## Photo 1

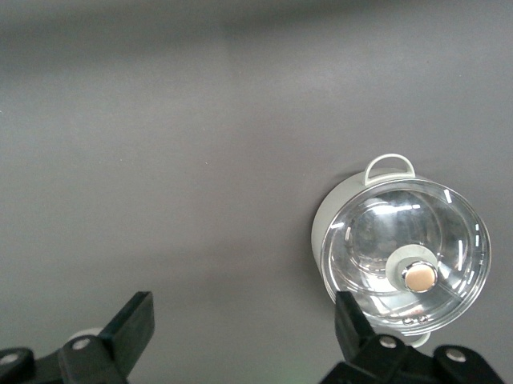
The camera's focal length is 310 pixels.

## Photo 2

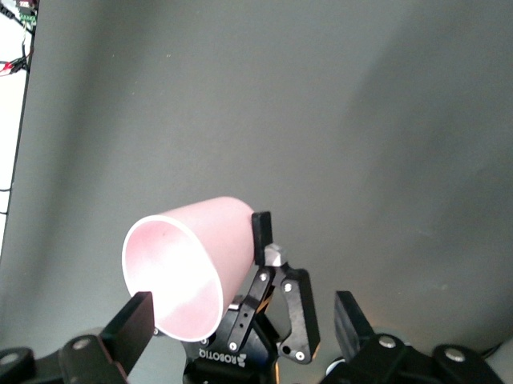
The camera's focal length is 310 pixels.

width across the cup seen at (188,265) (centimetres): 8.1
